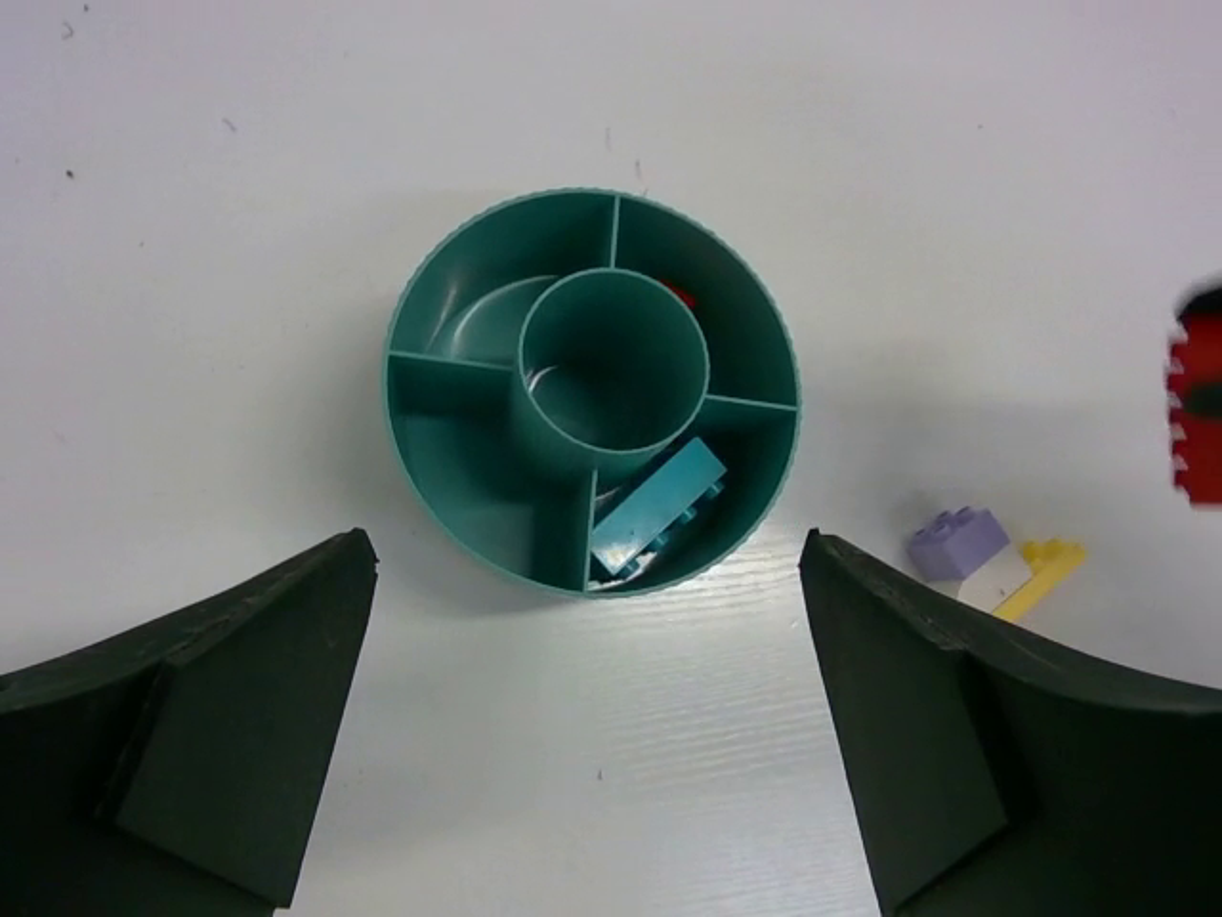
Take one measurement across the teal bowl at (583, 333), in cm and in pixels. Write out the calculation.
Actual span: about 15.4 cm
Edge pixels: (591, 190), (591, 595)
Span in pixels = 595 - 190 = 405 px
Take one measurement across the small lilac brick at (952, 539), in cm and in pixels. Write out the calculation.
Actual span: about 2.9 cm
Edge pixels: (937, 519), (975, 569)
Span in pixels = sqrt((975 - 937)^2 + (569 - 519)^2) = 63 px
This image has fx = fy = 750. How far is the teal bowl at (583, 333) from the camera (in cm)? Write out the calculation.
Depth = focal length * actual span / span in pixels = 750 * 15.4 / 405 = 28.5 cm
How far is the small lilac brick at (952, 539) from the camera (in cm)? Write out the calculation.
Depth = focal length * actual span / span in pixels = 750 * 2.9 / 63 = 34.5 cm
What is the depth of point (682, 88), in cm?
40.3
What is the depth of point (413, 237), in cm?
35.5
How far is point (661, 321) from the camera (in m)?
0.260
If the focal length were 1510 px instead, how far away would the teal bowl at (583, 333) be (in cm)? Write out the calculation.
Depth = focal length * actual span / span in pixels = 1510 * 15.4 / 405 = 57.4 cm
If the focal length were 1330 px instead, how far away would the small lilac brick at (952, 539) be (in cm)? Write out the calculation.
Depth = focal length * actual span / span in pixels = 1330 * 2.9 / 63 = 61.2 cm
